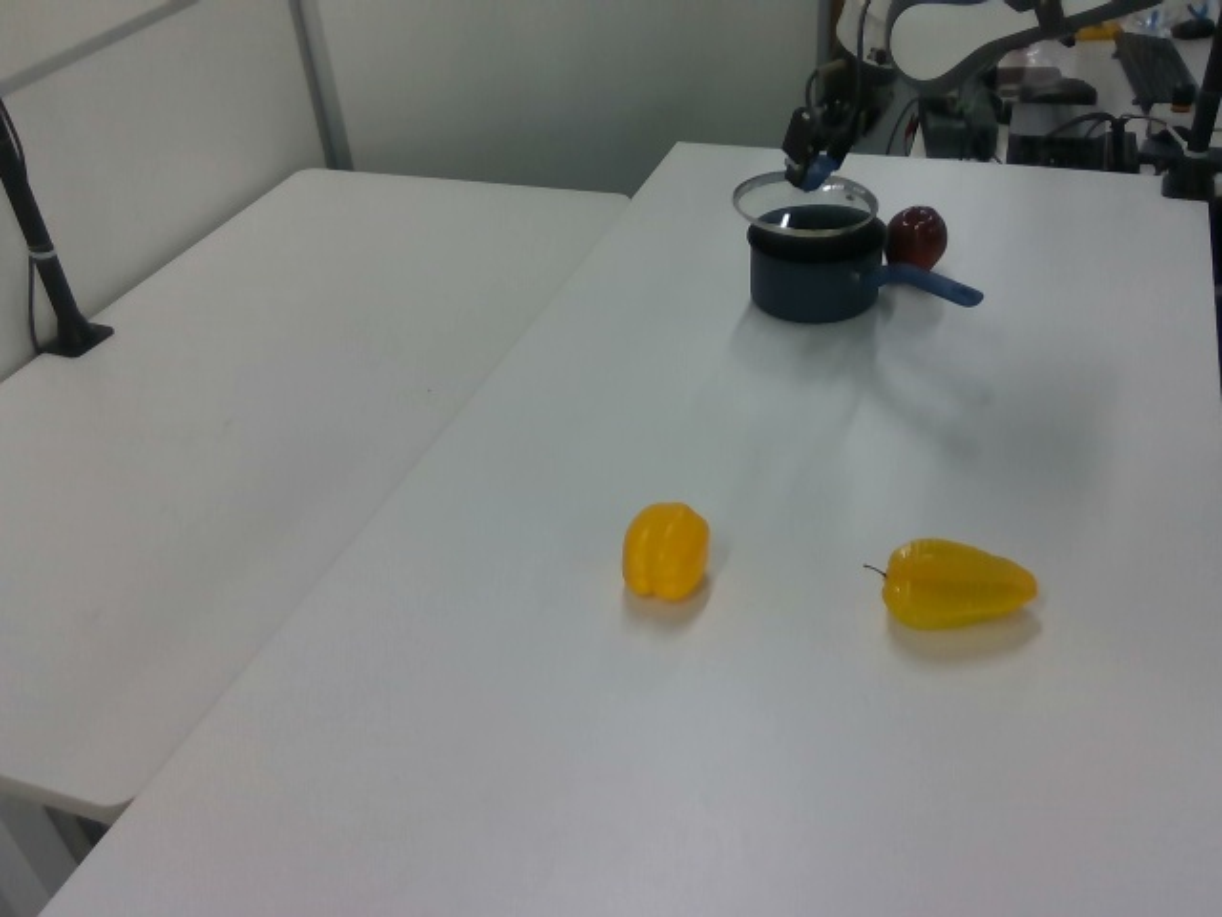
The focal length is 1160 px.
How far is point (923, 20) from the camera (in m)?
1.02
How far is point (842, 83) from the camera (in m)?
1.22
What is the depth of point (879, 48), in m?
1.17
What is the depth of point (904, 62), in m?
1.05
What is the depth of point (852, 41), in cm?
117.6
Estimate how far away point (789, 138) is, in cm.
127.0
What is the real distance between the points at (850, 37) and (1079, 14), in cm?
27.1
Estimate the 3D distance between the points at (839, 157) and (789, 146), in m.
0.10
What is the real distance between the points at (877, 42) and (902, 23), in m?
0.13
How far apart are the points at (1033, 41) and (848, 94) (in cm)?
26.1
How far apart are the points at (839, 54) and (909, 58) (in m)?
0.18
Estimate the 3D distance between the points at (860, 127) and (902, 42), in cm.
25.8
